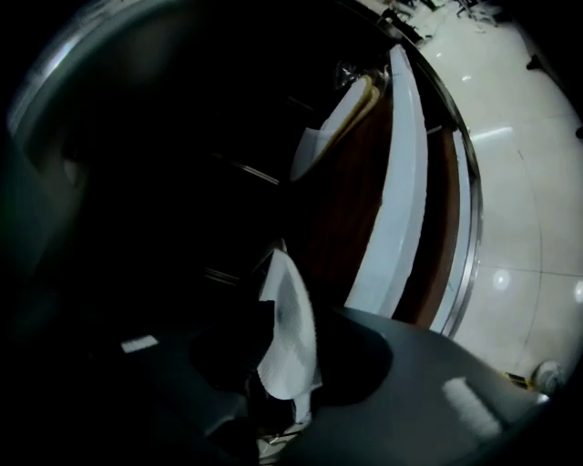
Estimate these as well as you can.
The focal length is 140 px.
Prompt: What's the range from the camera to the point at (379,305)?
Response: Somewhere near 7.3 centimeters.

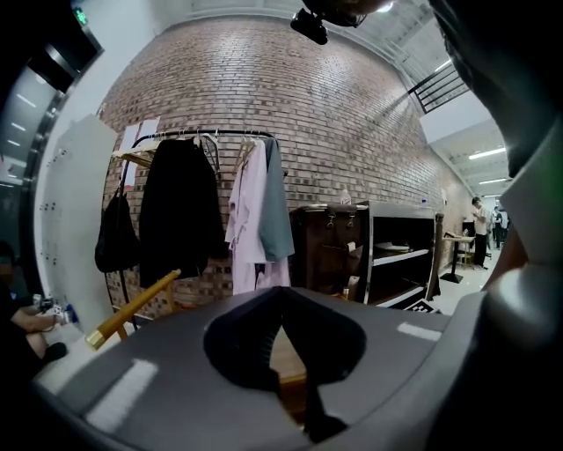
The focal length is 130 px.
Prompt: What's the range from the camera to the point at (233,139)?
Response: Somewhere near 87.7 centimeters.

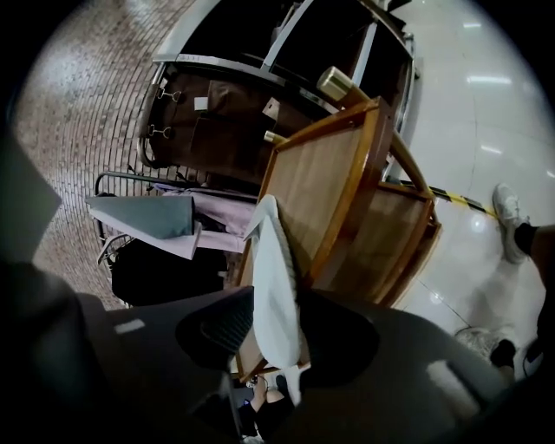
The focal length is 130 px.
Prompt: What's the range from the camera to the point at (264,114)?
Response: Somewhere near 29.4 centimeters.

